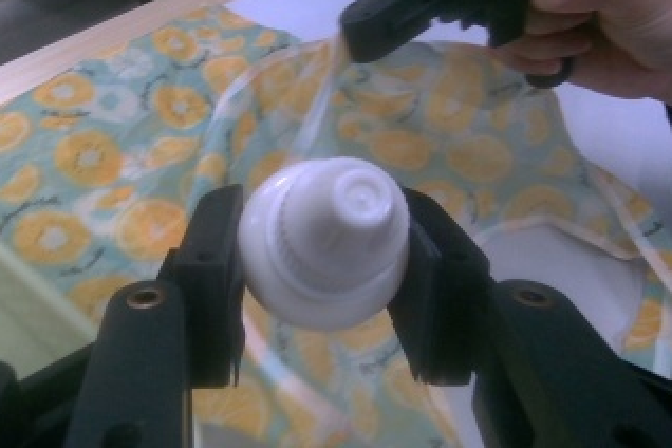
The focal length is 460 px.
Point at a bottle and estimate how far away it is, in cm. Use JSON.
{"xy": [322, 231], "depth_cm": 7.1}
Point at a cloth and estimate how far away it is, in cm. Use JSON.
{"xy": [180, 115], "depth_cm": 39.2}
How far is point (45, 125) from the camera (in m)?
0.340
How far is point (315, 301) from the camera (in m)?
0.080
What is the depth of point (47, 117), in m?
0.346
